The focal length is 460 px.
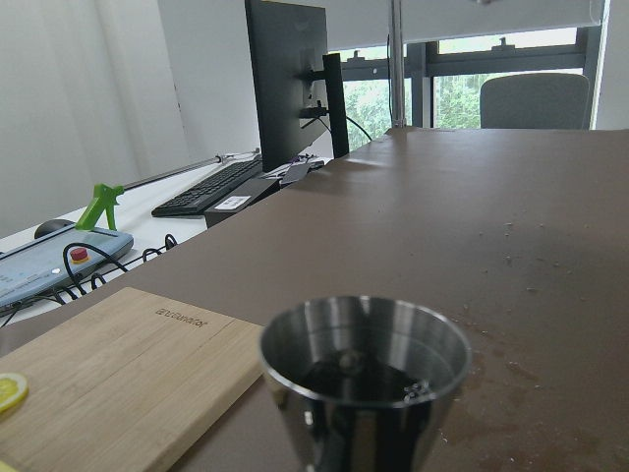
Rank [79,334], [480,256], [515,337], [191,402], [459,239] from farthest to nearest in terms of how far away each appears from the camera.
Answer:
[459,239] > [480,256] > [79,334] > [515,337] > [191,402]

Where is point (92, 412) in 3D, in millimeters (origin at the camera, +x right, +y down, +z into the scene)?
(-175, 137, 359)

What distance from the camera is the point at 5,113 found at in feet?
7.202

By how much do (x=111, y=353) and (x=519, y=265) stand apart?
45.4 centimetres

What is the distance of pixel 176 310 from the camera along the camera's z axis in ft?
1.610

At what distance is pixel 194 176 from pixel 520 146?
945 millimetres

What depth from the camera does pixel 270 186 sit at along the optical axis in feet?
3.510

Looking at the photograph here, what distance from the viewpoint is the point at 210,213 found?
943 millimetres

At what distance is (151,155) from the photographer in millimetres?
2404

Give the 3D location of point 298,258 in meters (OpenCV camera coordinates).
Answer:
(-0.023, 0.026, 0.619)

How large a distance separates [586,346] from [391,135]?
96.5cm

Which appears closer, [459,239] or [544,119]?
[459,239]

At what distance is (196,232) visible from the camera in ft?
3.317

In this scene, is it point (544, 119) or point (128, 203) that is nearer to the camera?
point (128, 203)

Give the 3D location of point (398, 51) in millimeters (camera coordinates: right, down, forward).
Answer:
(226, -507, 1239)

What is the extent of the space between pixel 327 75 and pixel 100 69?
168.9 centimetres

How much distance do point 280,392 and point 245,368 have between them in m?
0.273

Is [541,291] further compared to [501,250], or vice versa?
[501,250]

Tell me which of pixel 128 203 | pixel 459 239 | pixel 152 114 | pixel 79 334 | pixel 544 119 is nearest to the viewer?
pixel 79 334

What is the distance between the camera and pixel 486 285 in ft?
1.665

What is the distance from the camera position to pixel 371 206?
0.775 m

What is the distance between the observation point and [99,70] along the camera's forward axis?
2.271 m

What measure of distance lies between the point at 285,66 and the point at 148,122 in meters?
1.595
